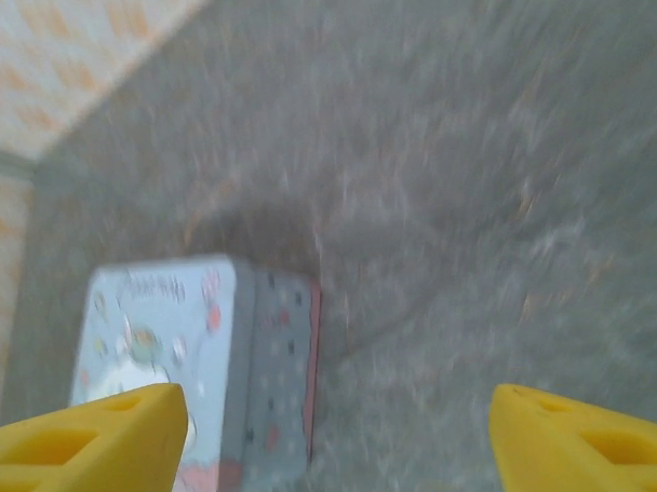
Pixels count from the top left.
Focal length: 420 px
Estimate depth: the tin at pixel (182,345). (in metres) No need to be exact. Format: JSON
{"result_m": 0.24}
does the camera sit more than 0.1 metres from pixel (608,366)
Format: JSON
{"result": true}
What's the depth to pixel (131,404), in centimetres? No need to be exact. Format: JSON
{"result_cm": 8}
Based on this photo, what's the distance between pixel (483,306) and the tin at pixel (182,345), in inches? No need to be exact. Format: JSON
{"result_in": 7}
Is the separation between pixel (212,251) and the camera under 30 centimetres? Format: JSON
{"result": false}
